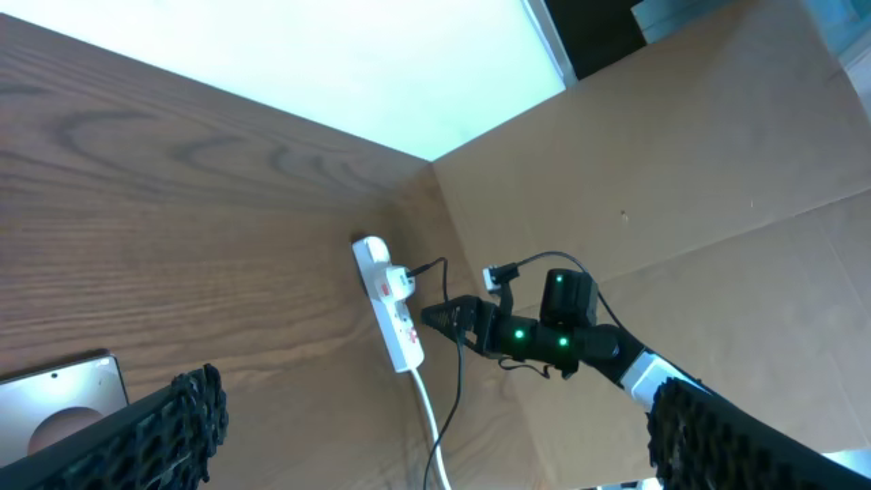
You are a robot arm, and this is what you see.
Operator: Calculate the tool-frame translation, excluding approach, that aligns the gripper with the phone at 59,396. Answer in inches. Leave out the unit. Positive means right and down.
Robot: [-9.9, 5.7]
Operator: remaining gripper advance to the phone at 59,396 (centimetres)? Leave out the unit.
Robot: 14.5
